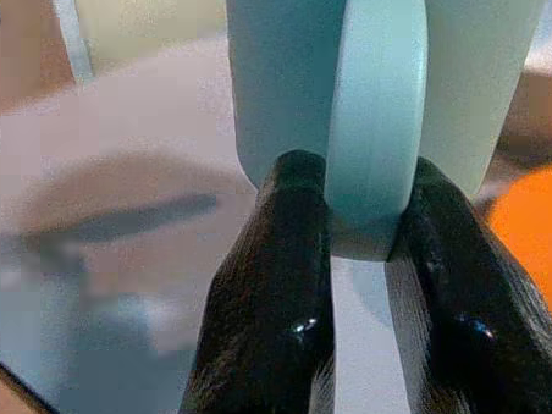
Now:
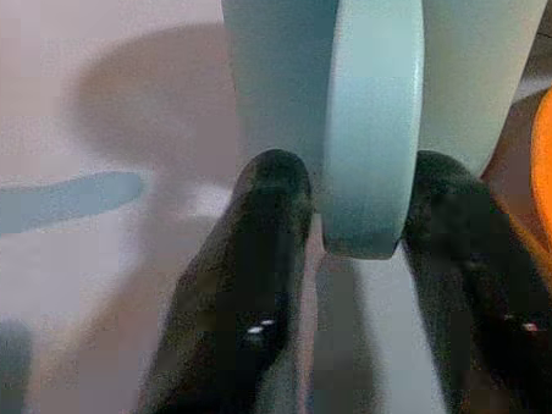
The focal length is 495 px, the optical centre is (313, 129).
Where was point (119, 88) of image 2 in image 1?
[195, 184]
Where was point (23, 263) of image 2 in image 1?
[143, 301]
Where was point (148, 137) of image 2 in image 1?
[220, 219]
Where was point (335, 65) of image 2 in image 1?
moved
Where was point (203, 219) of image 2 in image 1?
hidden
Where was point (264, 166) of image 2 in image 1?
on the gripper
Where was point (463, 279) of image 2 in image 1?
on the gripper
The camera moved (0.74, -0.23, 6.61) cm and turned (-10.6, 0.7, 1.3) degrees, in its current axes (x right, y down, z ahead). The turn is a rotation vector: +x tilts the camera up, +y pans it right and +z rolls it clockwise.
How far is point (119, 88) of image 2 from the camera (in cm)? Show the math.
In image 1: (195, 184)
Lens distortion: small
With the camera's turn undone = (195, 184) rotated by (10.6, -0.7, -1.3) degrees = (189, 95)
Parallax in x = 189 - 119 = 70 px
Pixels from centre = 189 - 313 = -124 px
Depth = (focal length * move right - pixels from centre * move ahead) / parallax = (495 * 0.74 - (-124) * 6.61) / 70 = (366.3 - (-819.64)) / 70 = 1185.94 / 70 = 16.9 cm
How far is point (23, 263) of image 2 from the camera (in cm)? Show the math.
In image 1: (143, 301)
Lens distortion: small
With the camera's turn undone = (143, 301) rotated by (10.6, -0.7, -1.3) degrees = (147, 208)
Parallax in x = 147 - 23 = 124 px
Pixels from centre = 147 - 313 = -166 px
Depth = (focal length * move right - pixels from centre * move ahead) / parallax = (495 * 0.74 - (-166) * 6.61) / 124 = (366.3 - (-1097.26)) / 124 = 1463.56 / 124 = 11.8 cm
